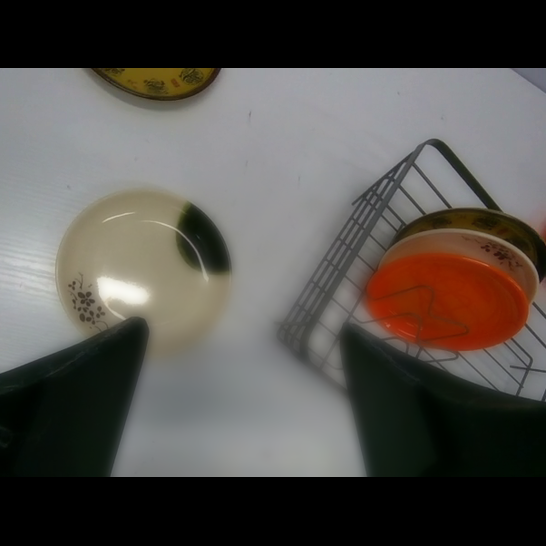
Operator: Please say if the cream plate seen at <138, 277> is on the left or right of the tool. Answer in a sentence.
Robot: The side of the gripper that the cream plate seen at <138, 277> is on is the left.
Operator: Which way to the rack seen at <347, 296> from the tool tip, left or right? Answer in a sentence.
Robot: To bring the tool in line with the rack seen at <347, 296>, nudge it right.
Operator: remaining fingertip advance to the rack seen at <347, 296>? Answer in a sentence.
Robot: The forward offset of the rack seen at <347, 296> from the gripper's fingertips along the tool axis is 17.4 centimeters.
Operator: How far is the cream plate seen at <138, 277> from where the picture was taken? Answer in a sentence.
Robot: From where the picture was taken, the cream plate seen at <138, 277> is about 32.2 centimeters away.
